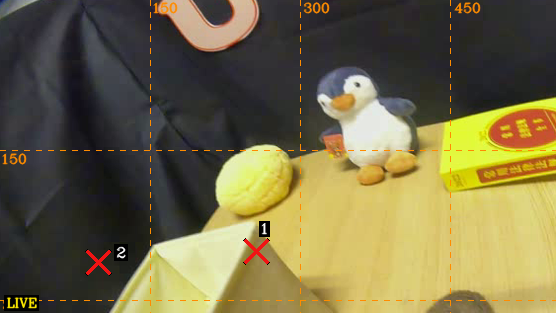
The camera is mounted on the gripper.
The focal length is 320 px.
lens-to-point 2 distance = 33.2 inches
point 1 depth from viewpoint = 10.1 inches
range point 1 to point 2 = 32.9 inches
